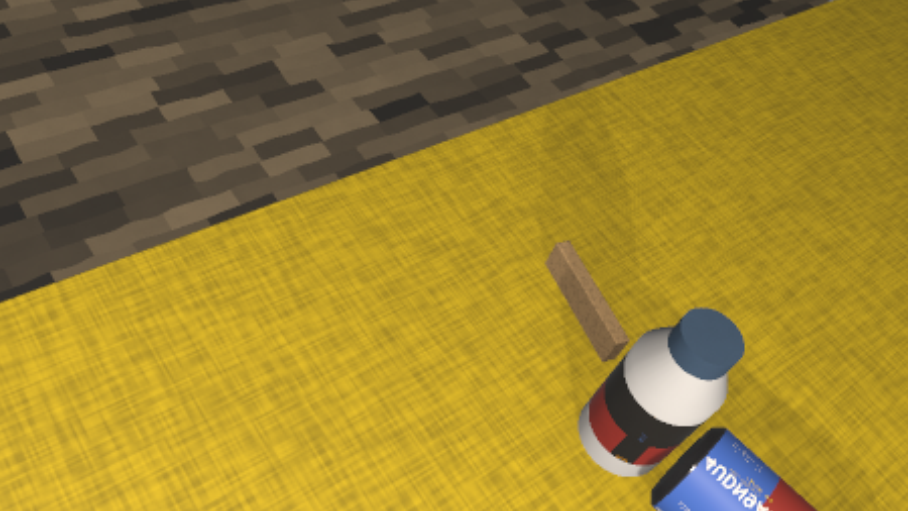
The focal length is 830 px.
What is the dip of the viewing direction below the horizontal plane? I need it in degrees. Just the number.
50
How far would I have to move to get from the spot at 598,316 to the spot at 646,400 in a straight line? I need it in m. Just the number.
0.090
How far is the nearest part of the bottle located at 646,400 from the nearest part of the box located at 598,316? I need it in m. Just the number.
0.019
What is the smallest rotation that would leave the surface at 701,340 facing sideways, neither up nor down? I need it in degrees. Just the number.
89
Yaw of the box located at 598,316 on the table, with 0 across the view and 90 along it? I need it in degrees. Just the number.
66
